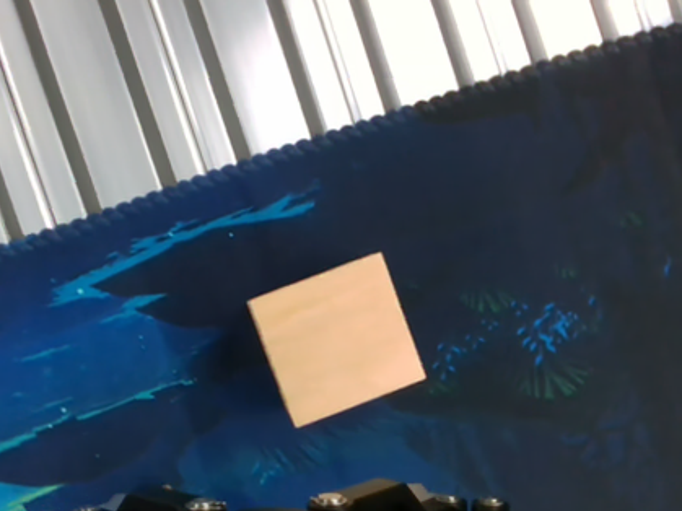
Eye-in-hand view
[request] Edge to edge, how wide is the block at (332, 326)?
(1) 61 mm (2) 40 mm
[reply] (1)
[request] Find the distance between the block at (332, 326) and the camera.
(1) 316 mm (2) 70 mm (3) 149 mm (4) 671 mm
[reply] (1)
